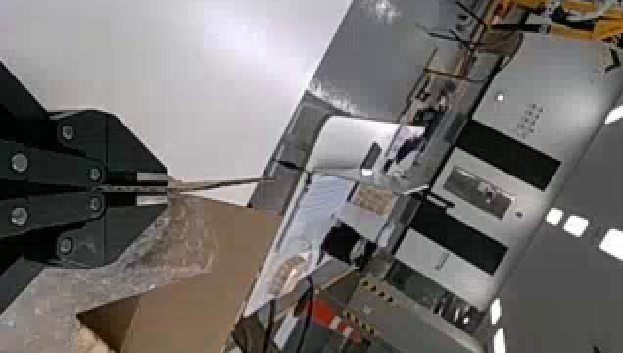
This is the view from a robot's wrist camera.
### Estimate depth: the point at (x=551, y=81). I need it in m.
~8.714 m

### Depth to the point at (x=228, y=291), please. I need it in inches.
~10.3 in

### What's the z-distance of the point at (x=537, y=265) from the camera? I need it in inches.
~285.7 in

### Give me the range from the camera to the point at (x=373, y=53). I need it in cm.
~302.0 cm

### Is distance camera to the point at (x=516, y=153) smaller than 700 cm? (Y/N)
N

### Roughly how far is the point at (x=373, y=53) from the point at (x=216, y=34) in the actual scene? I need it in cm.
~280.0 cm

